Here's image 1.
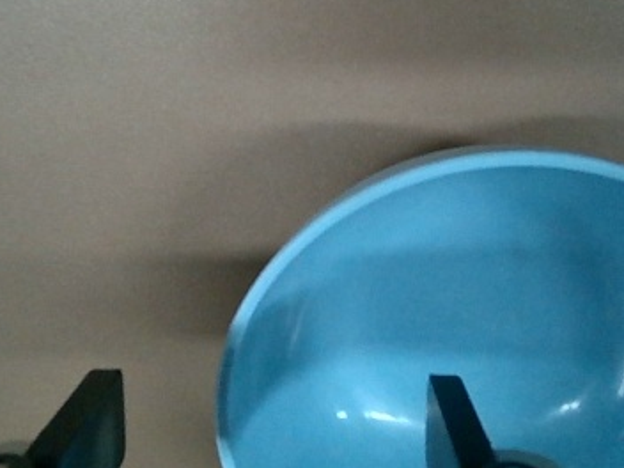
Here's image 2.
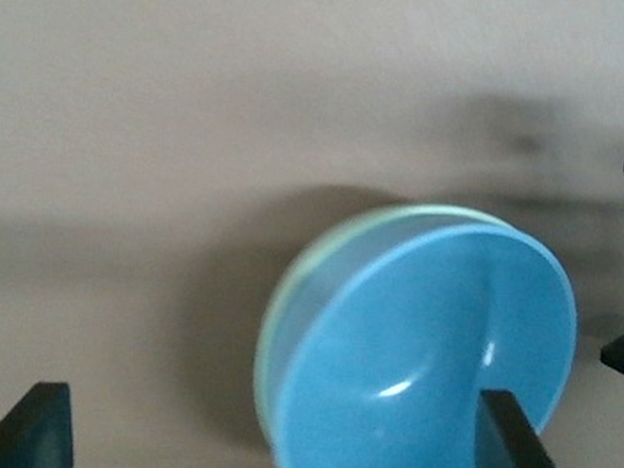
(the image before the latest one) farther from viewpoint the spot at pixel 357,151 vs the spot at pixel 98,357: the spot at pixel 98,357
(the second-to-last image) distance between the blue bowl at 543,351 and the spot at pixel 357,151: 8.2 cm
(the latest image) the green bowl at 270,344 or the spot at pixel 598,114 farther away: the spot at pixel 598,114
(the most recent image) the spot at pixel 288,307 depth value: 25.6 cm
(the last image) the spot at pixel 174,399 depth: 31.7 cm
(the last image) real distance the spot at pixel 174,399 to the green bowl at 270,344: 8.4 cm
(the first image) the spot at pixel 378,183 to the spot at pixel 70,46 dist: 10.6 cm
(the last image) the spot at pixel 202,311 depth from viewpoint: 30.8 cm
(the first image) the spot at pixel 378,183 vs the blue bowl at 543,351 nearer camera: the spot at pixel 378,183
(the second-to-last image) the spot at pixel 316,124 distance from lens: 19.5 cm
